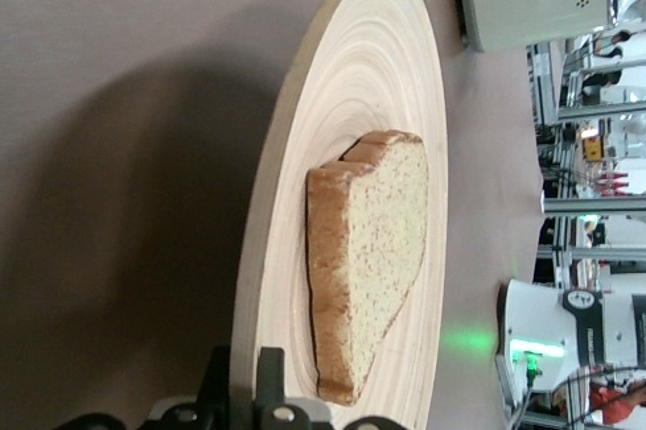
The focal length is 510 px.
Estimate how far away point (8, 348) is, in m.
0.17
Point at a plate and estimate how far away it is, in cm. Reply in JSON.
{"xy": [367, 54], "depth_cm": 22.9}
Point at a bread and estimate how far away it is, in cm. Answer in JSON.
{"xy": [374, 252], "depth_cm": 22.0}
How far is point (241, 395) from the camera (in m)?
0.13
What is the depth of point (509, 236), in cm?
96.8
